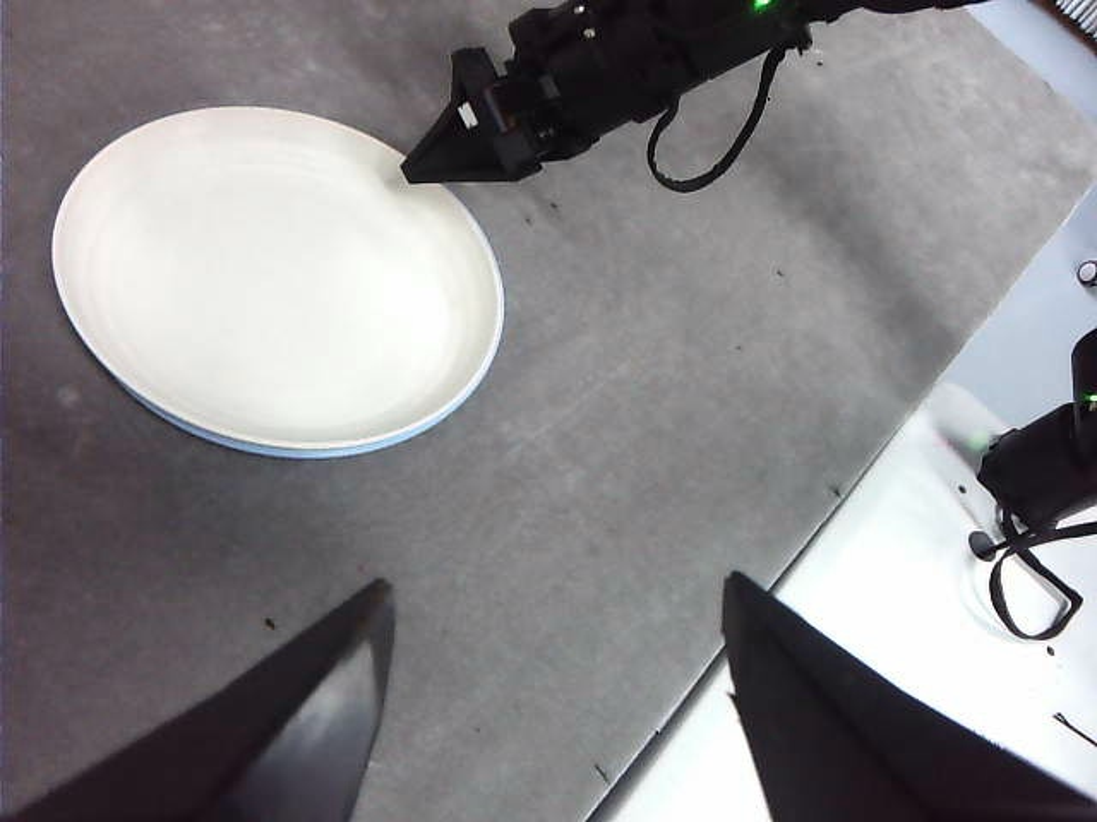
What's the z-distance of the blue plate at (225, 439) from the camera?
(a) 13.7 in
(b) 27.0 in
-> a
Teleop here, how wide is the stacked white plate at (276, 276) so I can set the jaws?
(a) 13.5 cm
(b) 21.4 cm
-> b
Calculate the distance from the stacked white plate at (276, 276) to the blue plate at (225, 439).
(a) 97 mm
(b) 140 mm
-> a
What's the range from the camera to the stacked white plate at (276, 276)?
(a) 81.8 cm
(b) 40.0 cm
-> b
